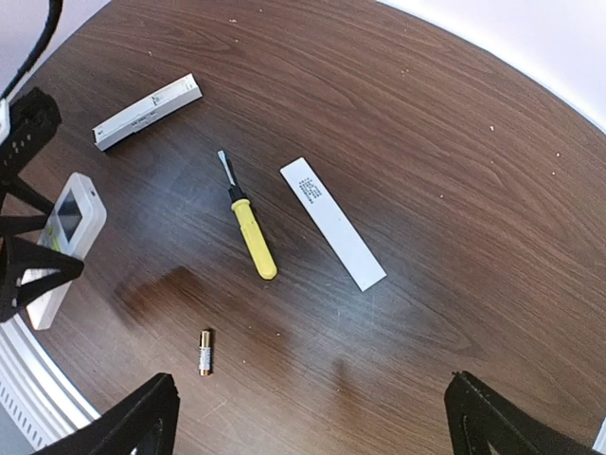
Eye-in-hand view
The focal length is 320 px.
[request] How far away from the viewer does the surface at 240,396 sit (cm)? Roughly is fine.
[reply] The camera is 27 cm from the surface at 240,396.
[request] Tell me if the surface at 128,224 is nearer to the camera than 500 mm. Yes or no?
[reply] yes
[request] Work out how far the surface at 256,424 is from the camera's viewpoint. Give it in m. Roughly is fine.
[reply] Roughly 0.26 m.
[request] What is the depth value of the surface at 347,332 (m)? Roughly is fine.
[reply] Roughly 0.29 m from the viewpoint.
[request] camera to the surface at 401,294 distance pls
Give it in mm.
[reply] The surface at 401,294 sits about 296 mm away.
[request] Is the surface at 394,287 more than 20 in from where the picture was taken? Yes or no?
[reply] no
